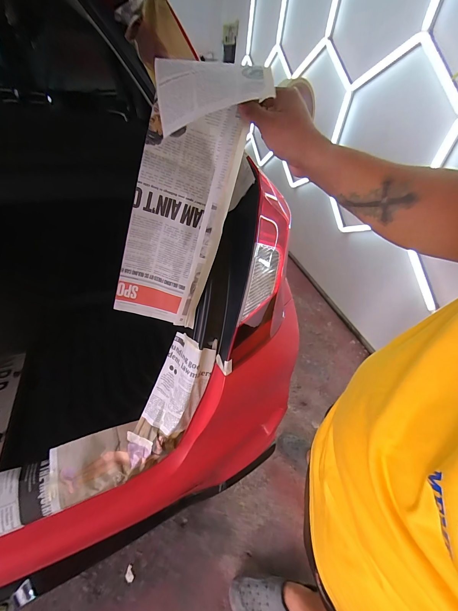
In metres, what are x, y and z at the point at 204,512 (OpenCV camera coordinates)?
(-0.091, 0.765, 1.031)

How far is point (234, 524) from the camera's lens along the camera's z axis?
39.87 inches

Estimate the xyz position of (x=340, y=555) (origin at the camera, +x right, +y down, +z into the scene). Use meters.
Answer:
(0.147, 0.331, 0.369)

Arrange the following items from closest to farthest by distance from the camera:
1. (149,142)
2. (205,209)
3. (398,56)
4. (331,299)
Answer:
(149,142) → (205,209) → (398,56) → (331,299)

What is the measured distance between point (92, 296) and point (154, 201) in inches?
29.98

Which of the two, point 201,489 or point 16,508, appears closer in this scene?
point 16,508

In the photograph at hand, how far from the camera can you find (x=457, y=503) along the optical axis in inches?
7.26

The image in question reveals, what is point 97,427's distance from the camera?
0.80 m

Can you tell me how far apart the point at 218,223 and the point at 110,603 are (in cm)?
114.5

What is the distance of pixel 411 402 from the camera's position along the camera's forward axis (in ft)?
0.81

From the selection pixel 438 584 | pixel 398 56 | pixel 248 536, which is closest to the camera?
pixel 438 584

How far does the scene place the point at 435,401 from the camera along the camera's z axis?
235 millimetres

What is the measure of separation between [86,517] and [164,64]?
812 millimetres

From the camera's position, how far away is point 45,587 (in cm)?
57.9

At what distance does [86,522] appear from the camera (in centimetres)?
58.0

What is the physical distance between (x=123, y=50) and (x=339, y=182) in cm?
42.8

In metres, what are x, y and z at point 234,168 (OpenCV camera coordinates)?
(0.008, -0.208, 0.422)

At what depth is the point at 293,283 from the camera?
2.30m

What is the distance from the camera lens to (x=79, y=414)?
2.694 feet

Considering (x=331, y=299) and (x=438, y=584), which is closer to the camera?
(x=438, y=584)

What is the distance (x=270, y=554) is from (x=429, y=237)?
1.12 metres

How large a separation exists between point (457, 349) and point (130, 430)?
610 mm

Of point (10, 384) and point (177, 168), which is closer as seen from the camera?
point (177, 168)
